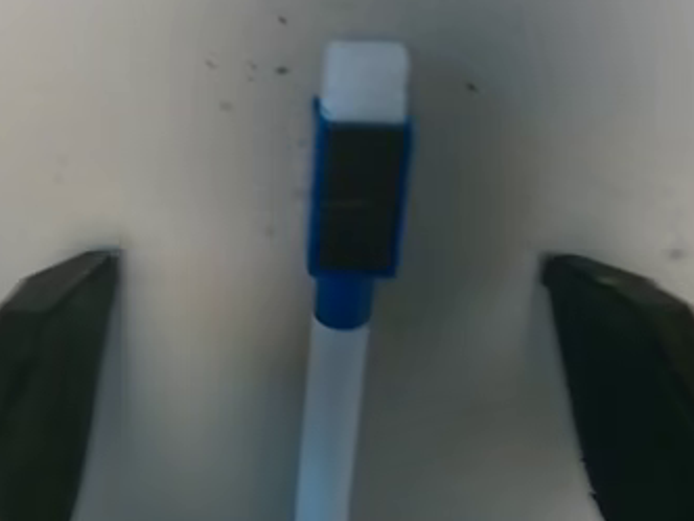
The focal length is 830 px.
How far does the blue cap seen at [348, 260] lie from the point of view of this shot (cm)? Roughly 12.3 cm.
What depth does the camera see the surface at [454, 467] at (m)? The surface at [454, 467] sits about 0.152 m away.
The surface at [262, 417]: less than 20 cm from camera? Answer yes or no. Yes
